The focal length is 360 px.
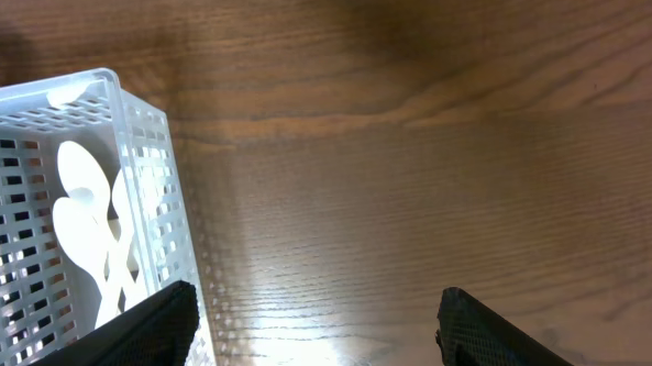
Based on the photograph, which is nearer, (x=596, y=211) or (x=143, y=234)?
(x=143, y=234)

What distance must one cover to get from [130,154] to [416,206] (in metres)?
0.211

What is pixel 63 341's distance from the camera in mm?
274

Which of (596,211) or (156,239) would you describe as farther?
(596,211)

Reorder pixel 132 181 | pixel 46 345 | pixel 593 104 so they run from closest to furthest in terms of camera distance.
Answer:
pixel 132 181
pixel 46 345
pixel 593 104

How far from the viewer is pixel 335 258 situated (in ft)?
0.969

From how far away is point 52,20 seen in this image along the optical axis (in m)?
0.283

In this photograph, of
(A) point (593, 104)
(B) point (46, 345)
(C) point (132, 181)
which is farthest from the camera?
(A) point (593, 104)

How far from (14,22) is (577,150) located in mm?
472

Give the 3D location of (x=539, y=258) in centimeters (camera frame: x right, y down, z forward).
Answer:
(17.6, 6.3, 29.7)

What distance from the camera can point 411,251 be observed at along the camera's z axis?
29.6 cm

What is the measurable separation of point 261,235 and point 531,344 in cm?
24.6

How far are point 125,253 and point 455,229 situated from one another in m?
0.269

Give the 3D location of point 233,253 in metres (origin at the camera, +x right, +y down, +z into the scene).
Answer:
(-0.077, 0.058, 0.294)

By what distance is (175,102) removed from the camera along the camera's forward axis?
0.287 metres

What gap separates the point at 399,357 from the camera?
0.301 meters

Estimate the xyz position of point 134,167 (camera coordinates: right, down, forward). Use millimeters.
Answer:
(-114, -9, 208)

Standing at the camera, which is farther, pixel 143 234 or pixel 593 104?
pixel 593 104

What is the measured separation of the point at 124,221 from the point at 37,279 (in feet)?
0.237

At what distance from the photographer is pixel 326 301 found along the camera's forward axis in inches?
11.70

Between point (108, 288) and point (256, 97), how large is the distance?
0.646 ft

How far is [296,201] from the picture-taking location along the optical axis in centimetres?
29.3

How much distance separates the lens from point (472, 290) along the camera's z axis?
0.978 ft
